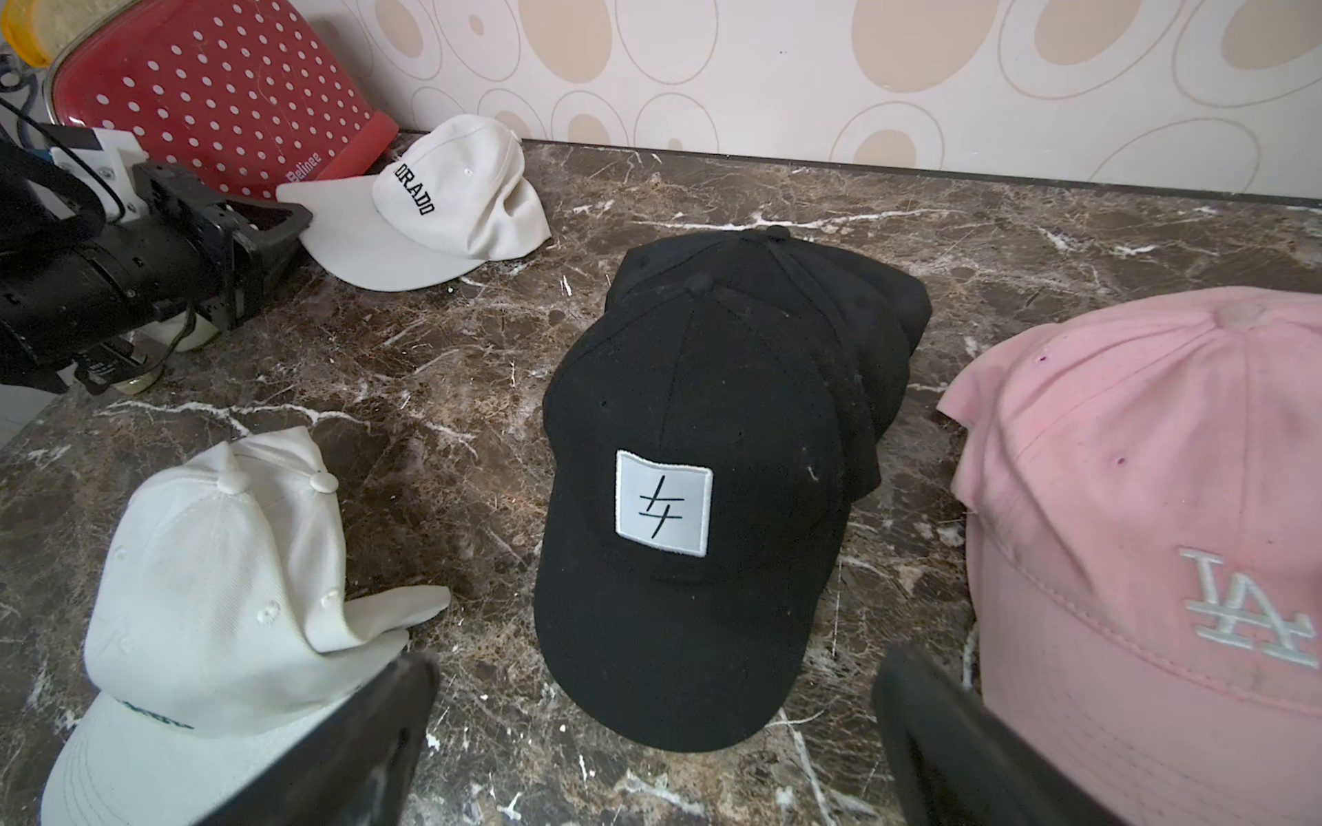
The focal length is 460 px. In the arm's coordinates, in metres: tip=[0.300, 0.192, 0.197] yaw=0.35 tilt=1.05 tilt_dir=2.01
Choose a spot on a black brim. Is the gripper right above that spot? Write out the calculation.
Black brim: pixel (655, 715)
Spot straight below the gripper: (710, 710)
Offset right in the picture: about -0.028 m
Offset up in the picture: about -0.003 m
Picture right, in the arm's axes = (cos(yaw), sin(yaw)) = (cos(0.35), sin(0.35)) = (0.939, 0.343)
Picture up, in the arm's axes = (-sin(yaw), cos(yaw)) = (-0.343, 0.939)
Move = offset right * picture right + offset up * picture up = -0.028 * (0.939, 0.343) + (-0.003) * (-0.343, 0.939) = (-0.025, -0.012) m
Goal = tip + move = (0.300, 0.192) + (-0.025, -0.012) = (0.275, 0.180) m
Distance to move = sqrt((-0.025)^2 + (-0.012)^2) = 0.028 m
Lined up (within 0.02 m)? 0.028 >= 0.02, so no
